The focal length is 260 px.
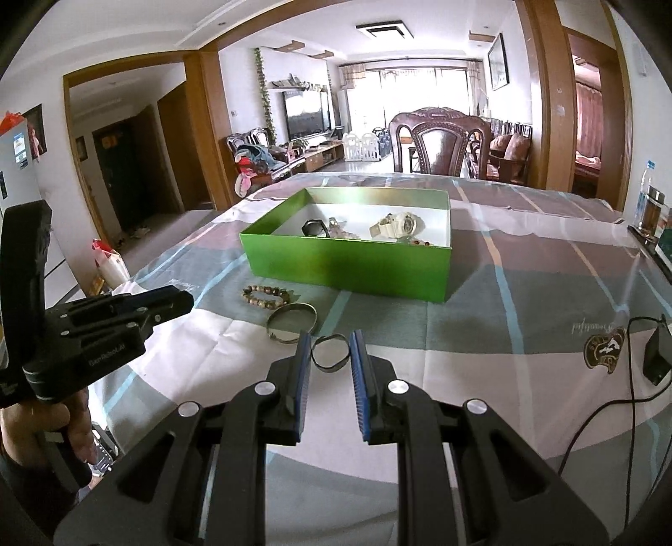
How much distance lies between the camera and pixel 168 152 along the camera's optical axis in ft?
10.530

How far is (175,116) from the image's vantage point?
110.04 inches

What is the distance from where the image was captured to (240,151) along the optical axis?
113.46 inches

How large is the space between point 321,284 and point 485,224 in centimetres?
33.3

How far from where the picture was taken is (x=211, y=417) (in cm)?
6.7

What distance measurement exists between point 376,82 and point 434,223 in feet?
19.854

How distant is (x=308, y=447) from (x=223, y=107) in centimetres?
365.7

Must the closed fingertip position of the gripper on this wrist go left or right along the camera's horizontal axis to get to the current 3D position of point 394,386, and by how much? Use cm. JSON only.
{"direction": "right", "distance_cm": 1.9}

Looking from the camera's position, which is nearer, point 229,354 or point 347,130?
point 229,354

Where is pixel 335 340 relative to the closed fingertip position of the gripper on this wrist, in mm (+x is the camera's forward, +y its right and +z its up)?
(132, 2, -33)

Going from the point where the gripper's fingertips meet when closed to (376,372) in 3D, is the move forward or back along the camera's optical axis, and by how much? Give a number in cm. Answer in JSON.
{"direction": "back", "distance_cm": 4.0}

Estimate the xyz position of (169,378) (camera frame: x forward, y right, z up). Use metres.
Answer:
(0.233, -0.184, -0.119)

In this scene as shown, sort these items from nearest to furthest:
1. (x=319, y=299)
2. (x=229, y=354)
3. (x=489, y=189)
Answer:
(x=229, y=354)
(x=319, y=299)
(x=489, y=189)

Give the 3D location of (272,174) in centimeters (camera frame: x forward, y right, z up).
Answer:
(297.3, -74.0, 121.2)

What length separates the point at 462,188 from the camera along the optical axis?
605 millimetres

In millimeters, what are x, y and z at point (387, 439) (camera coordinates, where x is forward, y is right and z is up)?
(65, 16, -50)

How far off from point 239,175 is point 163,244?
1.295m

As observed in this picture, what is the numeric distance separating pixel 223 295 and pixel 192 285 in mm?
83

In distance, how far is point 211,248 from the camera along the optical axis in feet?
1.614

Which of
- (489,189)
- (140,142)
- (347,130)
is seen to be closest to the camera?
(489,189)

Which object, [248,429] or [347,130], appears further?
[347,130]

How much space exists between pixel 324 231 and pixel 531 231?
0.406 m

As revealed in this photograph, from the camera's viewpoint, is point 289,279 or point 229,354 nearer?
point 229,354

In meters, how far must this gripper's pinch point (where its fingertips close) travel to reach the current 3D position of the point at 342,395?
0.105

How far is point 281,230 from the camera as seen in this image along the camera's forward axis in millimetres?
432

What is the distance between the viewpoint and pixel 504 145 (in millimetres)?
2297

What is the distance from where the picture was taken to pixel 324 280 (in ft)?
1.082
